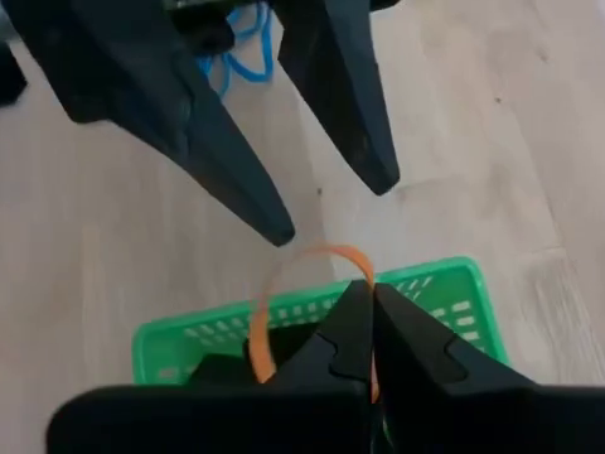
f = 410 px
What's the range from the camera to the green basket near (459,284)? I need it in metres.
Depth: 0.182m.
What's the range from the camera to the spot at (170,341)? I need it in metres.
Depth: 0.184m.
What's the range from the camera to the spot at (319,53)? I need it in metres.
Depth: 0.126m.
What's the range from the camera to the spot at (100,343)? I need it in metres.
Depth: 0.227m.
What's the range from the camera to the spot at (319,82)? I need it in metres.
Depth: 0.132m.
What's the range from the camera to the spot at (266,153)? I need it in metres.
Depth: 0.258m.
